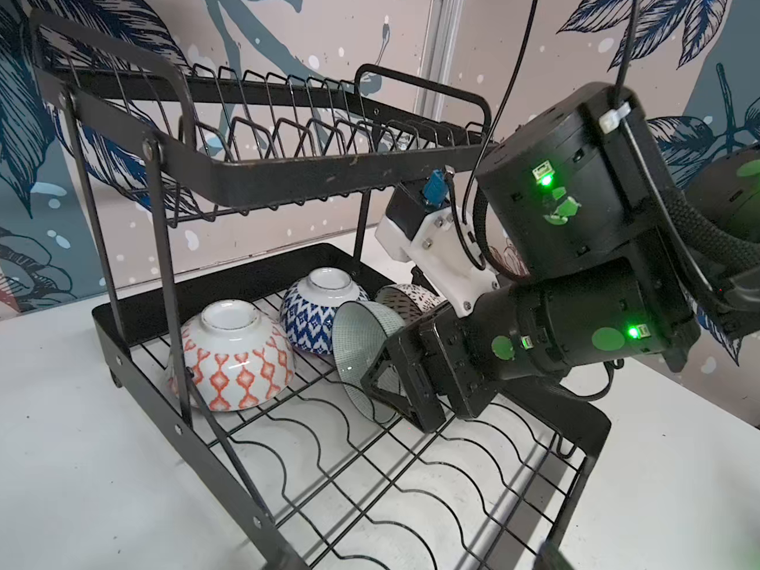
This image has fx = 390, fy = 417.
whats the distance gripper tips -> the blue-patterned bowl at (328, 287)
35.5 centimeters
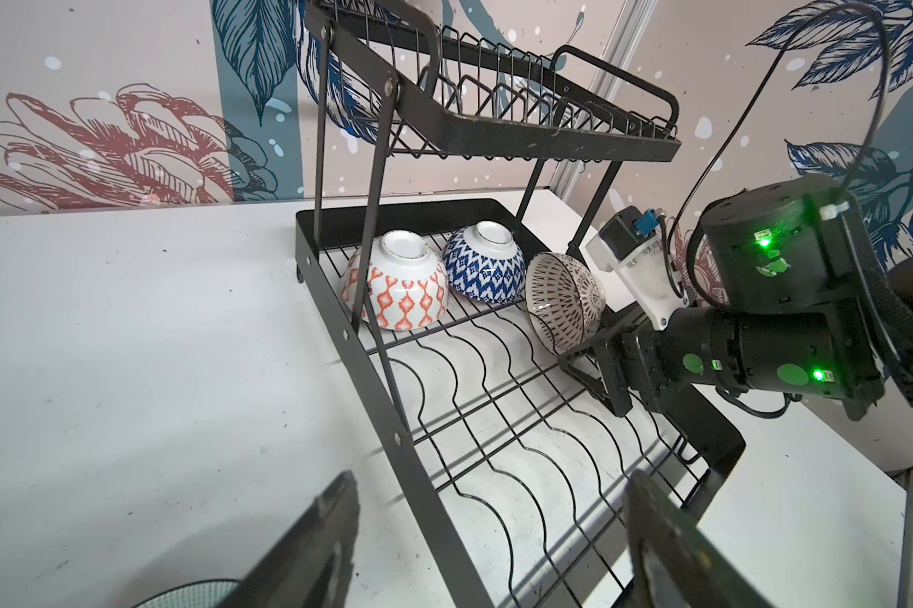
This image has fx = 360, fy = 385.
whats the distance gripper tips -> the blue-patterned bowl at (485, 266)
32.4 centimeters
